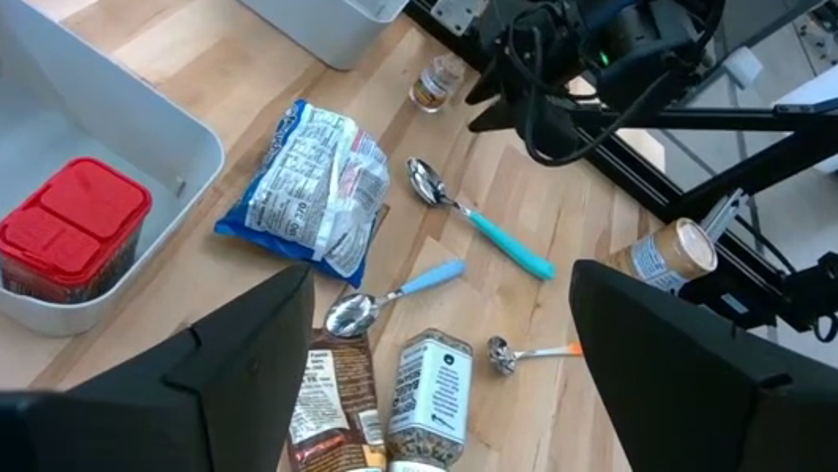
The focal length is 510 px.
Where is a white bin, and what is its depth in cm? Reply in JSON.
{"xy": [11, 101], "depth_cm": 34.6}
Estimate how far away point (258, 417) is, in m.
0.077
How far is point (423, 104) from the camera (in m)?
0.577
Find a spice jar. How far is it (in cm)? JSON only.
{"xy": [426, 442], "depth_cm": 33.7}
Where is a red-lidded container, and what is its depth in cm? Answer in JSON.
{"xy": [65, 237], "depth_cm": 24.8}
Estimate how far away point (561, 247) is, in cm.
58.0
